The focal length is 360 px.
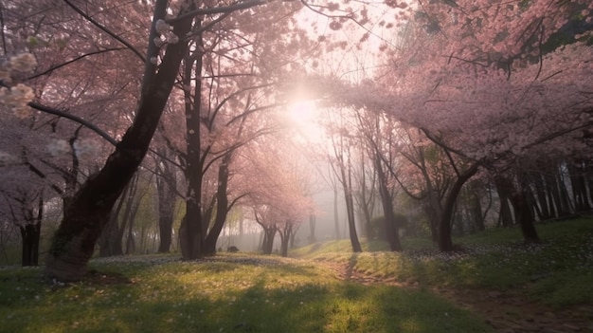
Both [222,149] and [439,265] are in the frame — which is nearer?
[439,265]

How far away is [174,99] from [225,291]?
46.6 ft

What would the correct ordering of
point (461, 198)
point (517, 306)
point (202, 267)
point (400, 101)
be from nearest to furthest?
point (517, 306) → point (202, 267) → point (400, 101) → point (461, 198)

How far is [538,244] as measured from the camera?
17.8 meters

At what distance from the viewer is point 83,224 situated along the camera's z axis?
9680 millimetres

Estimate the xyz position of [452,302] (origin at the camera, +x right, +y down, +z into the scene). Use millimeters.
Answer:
(4498, 3910, 10367)

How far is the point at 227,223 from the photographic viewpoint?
199 feet

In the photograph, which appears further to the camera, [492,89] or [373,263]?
[373,263]

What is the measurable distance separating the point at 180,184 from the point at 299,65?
22.6m

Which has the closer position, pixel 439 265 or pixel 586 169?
pixel 439 265

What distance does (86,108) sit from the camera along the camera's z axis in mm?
17062

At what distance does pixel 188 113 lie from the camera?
58.2ft

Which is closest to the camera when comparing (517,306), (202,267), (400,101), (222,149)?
(517,306)

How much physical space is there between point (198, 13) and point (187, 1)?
426 centimetres

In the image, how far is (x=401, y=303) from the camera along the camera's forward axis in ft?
29.0

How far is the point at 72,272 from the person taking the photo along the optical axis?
380 inches

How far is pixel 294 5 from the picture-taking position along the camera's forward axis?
13672 millimetres

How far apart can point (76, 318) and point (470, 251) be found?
56.4 feet

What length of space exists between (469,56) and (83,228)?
633 inches

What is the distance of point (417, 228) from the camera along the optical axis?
149ft

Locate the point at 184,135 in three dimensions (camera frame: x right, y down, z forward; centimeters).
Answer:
(-621, -173, 1986)

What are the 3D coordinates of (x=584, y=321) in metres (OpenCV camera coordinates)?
(6.61, 3.55, 8.26)

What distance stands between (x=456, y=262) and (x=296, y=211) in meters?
22.5
